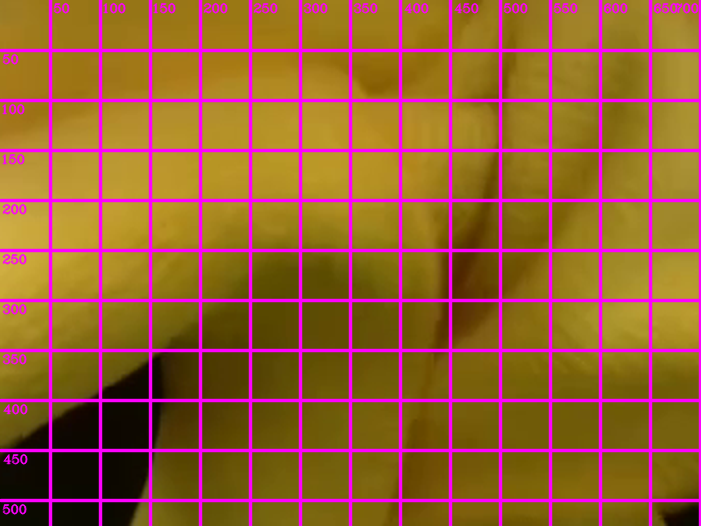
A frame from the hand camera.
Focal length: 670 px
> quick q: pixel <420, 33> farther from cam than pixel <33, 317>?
yes
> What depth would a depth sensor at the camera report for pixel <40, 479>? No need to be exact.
approx. 3 in
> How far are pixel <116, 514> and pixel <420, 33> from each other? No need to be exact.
approx. 3 in
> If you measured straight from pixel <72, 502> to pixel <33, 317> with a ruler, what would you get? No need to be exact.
approx. 1 in
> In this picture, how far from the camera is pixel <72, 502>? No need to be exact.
approx. 3 in
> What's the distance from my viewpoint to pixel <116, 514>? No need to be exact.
approx. 3 in
